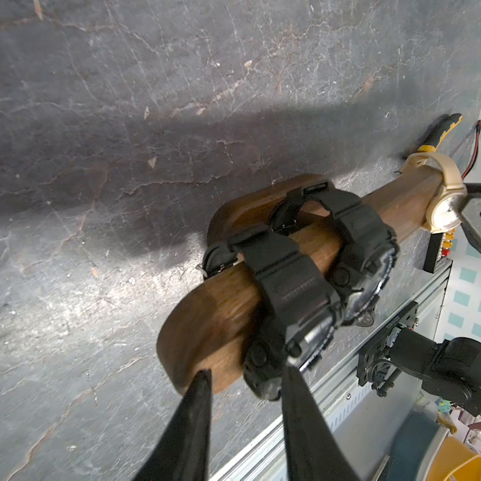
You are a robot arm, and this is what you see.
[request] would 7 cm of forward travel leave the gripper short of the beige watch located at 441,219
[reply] Yes
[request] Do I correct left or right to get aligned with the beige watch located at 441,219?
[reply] I'm going with right.
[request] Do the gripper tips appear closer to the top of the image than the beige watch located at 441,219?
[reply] No.
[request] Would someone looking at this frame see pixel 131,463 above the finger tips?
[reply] No.
